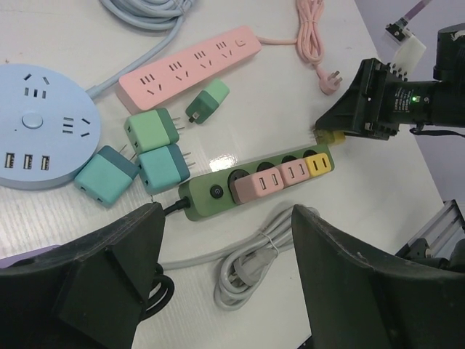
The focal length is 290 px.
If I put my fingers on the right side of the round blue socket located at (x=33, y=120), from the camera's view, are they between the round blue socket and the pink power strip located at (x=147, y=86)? yes
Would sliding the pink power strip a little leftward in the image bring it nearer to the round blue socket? yes
